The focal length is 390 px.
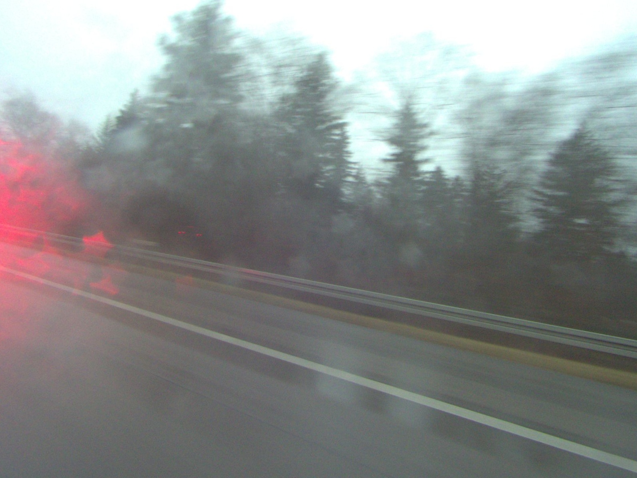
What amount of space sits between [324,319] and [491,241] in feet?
28.1

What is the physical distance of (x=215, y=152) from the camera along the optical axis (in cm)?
1803

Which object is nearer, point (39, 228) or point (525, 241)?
point (525, 241)

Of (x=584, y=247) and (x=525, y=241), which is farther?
(x=584, y=247)

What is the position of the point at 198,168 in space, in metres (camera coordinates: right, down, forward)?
(-5.54, -3.12, 17.88)

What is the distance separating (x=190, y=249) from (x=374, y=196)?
20.0 metres

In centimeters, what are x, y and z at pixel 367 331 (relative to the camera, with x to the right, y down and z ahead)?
(105, 194, 857)

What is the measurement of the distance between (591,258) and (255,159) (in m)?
14.2

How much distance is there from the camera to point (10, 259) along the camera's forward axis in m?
7.16

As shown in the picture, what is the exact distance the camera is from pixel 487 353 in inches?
313

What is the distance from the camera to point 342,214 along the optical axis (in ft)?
117

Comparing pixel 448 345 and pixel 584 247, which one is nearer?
pixel 448 345

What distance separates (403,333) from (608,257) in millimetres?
9582

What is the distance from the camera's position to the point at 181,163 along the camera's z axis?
19.7 meters

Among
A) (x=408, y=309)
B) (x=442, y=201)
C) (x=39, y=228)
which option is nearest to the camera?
(x=408, y=309)

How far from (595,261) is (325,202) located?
79.2ft

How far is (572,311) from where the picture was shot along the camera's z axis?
1366 cm

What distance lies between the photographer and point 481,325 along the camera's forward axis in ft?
27.3

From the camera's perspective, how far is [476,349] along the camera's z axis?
26.7 ft

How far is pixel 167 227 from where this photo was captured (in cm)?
2032

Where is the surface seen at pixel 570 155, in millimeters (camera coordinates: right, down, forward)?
(1044, -334, 1690)

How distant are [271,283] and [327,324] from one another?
268cm

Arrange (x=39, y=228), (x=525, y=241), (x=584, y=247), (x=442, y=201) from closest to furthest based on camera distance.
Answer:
(x=525, y=241)
(x=584, y=247)
(x=442, y=201)
(x=39, y=228)
